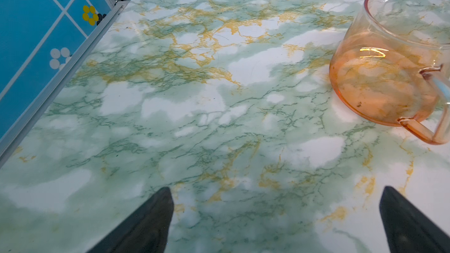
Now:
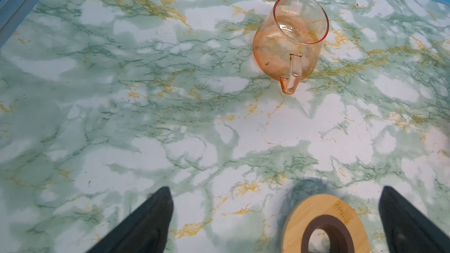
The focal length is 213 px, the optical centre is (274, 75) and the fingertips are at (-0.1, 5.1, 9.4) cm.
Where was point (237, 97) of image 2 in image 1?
[337, 171]
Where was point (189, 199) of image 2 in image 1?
out of view
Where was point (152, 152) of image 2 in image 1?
out of view
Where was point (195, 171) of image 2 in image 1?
out of view
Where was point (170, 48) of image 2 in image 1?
[219, 119]
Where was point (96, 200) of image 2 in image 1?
out of view
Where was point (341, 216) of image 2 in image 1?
out of view
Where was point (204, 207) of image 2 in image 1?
out of view
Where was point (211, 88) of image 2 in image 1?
[291, 166]
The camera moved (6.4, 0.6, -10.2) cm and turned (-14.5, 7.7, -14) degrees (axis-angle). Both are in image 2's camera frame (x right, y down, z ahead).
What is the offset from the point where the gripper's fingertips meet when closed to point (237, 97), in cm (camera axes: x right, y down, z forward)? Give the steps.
Same point in image 1: (337, 171)
Lens distortion: small
With the camera's turn undone = (337, 171) rotated by (14.5, -7.7, 14) degrees = (287, 118)
Parallax in x = 287 − 237 = 50 px
Pixels from centre = 287 − 274 = 13 px
Depth = (focal length × move right − pixels from centre × move ahead) / parallax = (213 × 6.4 − 13 × (-10.2)) / 50 = (1363.2 − (-132.6)) / 50 = 1495.8 / 50 = 29.9 cm
Right of the camera ≈ -5.1 cm
Down from the camera ≈ 2.9 cm
Offset = (right, down, depth) − fingertips = (-5.1, 2.9, 29.9) − (-0.1, 5.1, 9.4) = (-5.0, -2.2, 20.5) cm
If I closed now, would that point be between the fingertips? no
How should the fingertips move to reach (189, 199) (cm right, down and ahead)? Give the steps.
Same point in image 1: out of view, so can't triangulate
Depth by eye ≈ 23.5 cm
Right of the camera ≈ -9.4 cm
Down from the camera ≈ 12.8 cm
Offset = (right, down, depth) − fingertips = (-9.4, 12.8, 23.5) − (-0.1, 5.1, 9.4) = (-9.3, 7.7, 14.1) cm
If I closed now, would that point be between the fingertips? no
